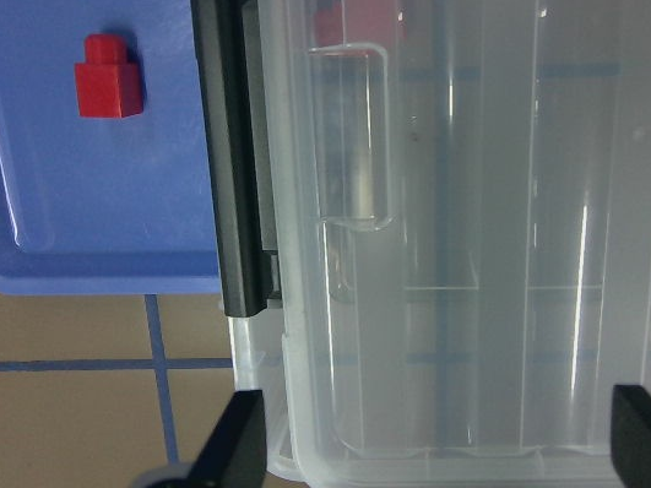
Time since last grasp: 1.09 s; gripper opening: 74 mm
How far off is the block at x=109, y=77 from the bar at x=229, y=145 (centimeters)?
20.3 centimeters

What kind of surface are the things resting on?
A tan surface with blue grid lines

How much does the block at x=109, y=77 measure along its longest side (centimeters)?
5.9 centimeters

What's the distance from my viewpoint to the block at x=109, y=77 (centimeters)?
40.1 centimeters

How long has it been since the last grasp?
It has been 1.09 s since the last grasp.

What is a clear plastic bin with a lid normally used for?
It is normally used for storing things and keeping them covered.

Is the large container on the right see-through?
Yes, it is.

